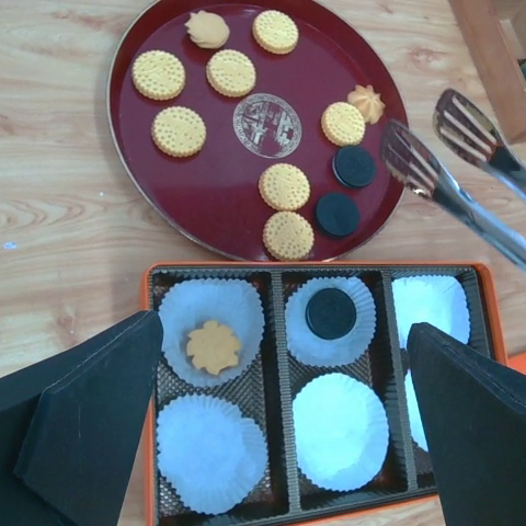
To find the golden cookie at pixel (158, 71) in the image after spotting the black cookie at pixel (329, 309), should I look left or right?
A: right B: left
B
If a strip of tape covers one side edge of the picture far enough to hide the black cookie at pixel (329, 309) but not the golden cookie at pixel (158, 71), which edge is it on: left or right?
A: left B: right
B
